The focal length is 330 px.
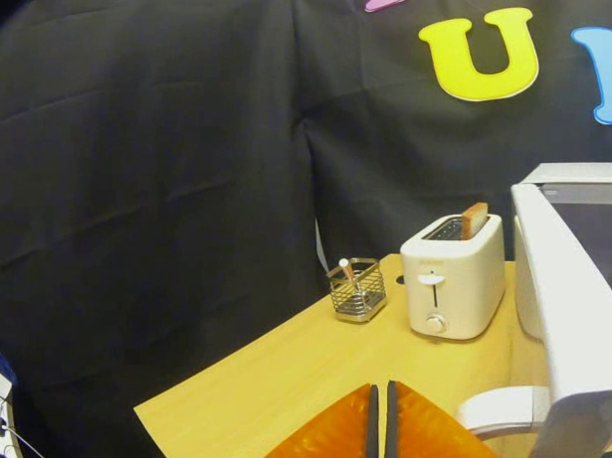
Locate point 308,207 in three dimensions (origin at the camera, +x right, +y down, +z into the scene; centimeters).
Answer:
(0.8, -7.9, 103.3)

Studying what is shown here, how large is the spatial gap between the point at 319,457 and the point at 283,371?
43.7cm

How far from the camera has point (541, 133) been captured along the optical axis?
1.877 ft

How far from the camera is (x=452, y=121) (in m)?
0.72

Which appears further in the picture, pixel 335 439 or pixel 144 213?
pixel 144 213

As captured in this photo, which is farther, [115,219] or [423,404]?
[115,219]

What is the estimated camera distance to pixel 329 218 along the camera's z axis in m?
1.05

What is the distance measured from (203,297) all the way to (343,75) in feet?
2.71

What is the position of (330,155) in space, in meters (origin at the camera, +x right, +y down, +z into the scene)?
(0.067, -0.257, 0.970)

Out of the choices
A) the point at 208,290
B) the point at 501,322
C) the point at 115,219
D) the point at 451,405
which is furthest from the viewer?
the point at 208,290

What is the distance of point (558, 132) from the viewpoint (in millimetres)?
542

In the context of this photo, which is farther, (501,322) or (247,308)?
(247,308)

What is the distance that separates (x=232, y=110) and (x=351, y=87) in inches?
13.77

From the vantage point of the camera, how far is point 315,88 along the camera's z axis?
940mm

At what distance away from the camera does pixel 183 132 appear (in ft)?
2.58

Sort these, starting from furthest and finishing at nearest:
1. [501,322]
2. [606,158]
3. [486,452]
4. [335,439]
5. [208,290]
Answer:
[208,290], [606,158], [501,322], [335,439], [486,452]

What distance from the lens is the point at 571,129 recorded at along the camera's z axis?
0.52 meters

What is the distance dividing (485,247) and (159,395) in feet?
2.04

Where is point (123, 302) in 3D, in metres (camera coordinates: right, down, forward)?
(-0.469, 0.188, 0.707)

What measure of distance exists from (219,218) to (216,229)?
37mm

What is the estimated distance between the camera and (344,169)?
0.96 metres

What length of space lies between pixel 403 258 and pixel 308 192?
63.5cm

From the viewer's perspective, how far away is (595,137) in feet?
1.56
